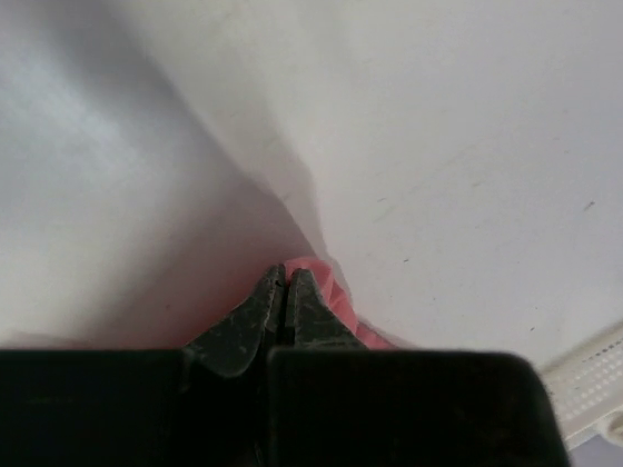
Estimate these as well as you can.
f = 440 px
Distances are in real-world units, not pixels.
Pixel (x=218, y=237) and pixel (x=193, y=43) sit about 0.09 m from each other.
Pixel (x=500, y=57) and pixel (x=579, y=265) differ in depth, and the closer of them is pixel (x=500, y=57).
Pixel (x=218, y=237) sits 0.20 m from the camera.
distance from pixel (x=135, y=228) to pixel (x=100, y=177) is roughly 0.03 m
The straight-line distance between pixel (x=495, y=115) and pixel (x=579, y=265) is 0.26 m.
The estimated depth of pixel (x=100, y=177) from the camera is 0.16 m.
